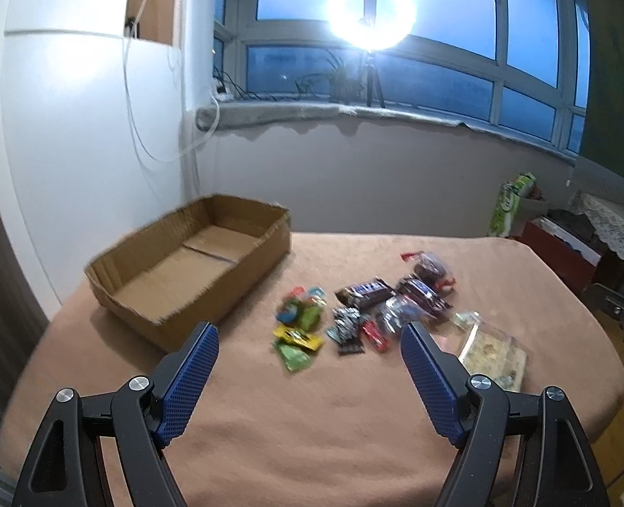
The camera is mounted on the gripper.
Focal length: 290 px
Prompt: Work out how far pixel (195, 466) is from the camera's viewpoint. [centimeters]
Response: 16.2 centimeters

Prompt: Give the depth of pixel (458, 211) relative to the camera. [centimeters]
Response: 92.1 centimeters

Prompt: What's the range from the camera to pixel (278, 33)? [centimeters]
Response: 115.1 centimeters

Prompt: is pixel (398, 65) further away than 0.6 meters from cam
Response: Yes

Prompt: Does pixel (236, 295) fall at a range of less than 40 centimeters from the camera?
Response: Yes

